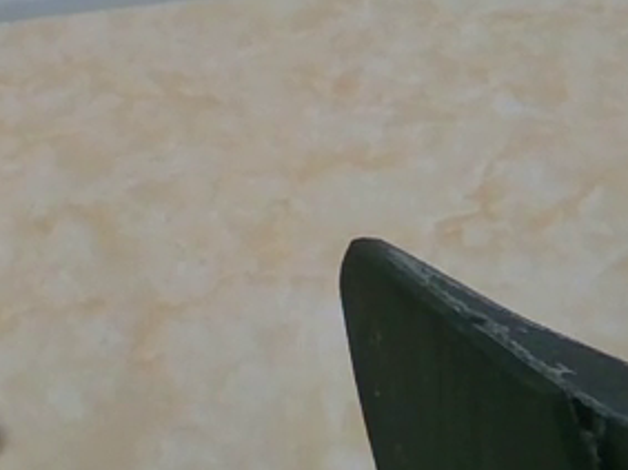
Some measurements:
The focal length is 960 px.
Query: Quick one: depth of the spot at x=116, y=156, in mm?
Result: 517 mm.
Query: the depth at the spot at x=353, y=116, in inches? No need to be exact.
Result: 21 in.
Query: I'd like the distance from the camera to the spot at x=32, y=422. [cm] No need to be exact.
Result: 44 cm.
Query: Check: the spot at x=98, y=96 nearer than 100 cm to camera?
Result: Yep.
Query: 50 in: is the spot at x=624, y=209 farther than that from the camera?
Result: Nope.
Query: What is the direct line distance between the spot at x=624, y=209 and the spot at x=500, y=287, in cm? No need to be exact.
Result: 7 cm.
